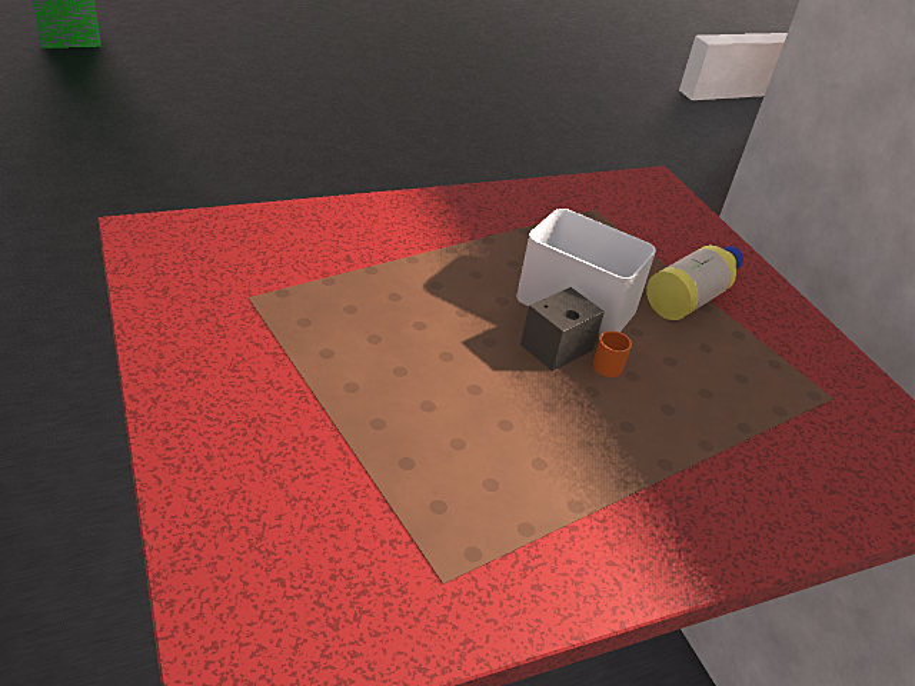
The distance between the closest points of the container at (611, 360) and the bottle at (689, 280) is 10.7cm.
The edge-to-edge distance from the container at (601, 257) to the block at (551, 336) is 0.6cm.
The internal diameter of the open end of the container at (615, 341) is 3.0cm.
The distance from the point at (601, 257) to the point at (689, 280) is 10.4cm.
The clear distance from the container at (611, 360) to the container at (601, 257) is 2.7cm.
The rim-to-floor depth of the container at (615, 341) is 3.3cm.
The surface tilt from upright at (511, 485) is 90 degrees.
